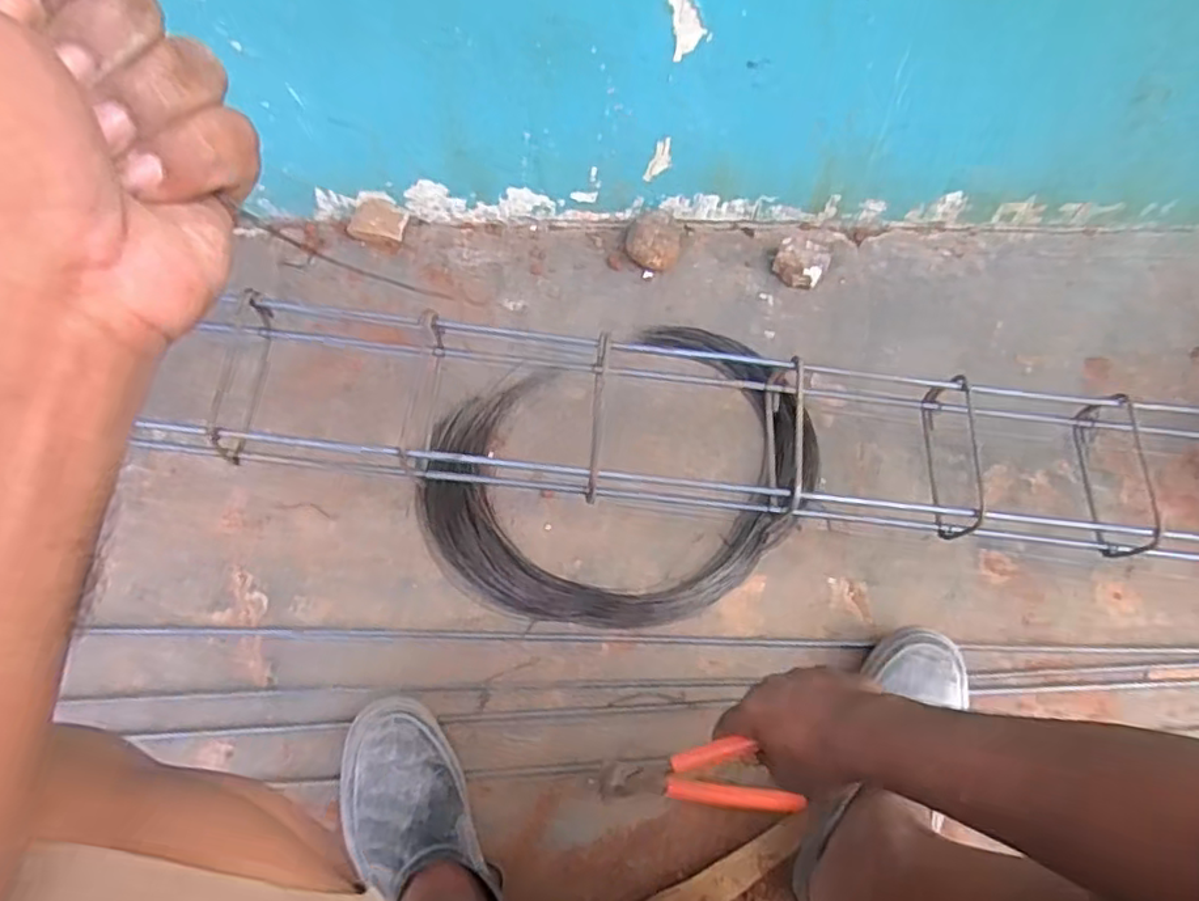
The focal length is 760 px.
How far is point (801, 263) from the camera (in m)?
0.920
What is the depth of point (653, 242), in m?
0.904
